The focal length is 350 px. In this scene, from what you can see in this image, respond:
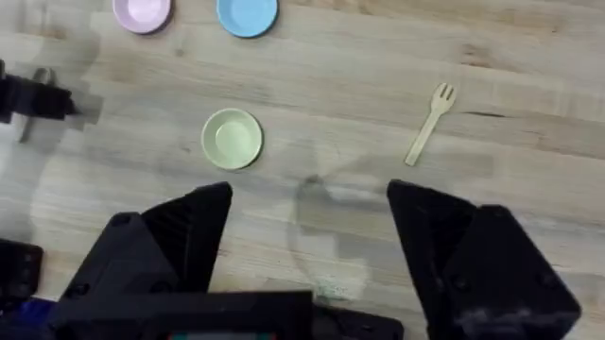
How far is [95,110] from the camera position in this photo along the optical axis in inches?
18.53

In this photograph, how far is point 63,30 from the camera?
476 millimetres

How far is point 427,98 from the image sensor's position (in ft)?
1.44

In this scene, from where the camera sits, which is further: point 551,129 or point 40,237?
point 40,237

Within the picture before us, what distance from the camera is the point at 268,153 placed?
0.45 meters

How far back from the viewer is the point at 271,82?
1.488 feet

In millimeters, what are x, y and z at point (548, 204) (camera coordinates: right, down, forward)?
(298, 49, 426)

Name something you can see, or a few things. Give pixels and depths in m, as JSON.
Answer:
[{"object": "fork", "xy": [430, 124], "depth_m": 0.434}]

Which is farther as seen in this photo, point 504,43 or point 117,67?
point 117,67

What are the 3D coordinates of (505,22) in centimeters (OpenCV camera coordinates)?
(24.8, -17.9, 43.1)

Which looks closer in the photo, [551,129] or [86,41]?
[551,129]

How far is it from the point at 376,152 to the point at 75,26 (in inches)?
17.51

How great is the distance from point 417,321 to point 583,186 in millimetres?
264

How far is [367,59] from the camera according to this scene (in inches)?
17.49

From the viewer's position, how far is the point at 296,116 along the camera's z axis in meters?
0.45

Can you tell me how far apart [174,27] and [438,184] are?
0.40 m

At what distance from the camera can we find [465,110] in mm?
434

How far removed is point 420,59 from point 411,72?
19 mm
